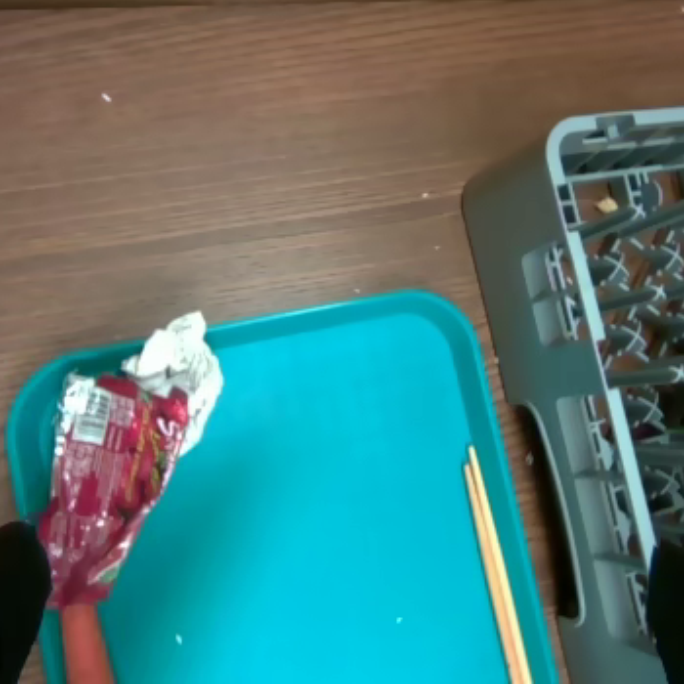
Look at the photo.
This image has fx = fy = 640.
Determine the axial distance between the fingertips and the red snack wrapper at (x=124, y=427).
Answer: 22.8 centimeters
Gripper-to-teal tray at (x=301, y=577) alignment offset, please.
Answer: left by 3.1 centimeters, then down by 24.6 centimeters
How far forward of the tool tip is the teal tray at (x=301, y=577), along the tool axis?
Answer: 22.5 centimeters
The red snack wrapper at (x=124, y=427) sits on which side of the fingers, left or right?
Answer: left
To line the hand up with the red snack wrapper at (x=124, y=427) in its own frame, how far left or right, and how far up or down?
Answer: left by 12.8 centimeters, then down by 13.3 centimeters
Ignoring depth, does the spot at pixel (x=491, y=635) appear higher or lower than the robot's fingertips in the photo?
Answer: lower
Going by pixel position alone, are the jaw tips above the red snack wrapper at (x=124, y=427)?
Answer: no
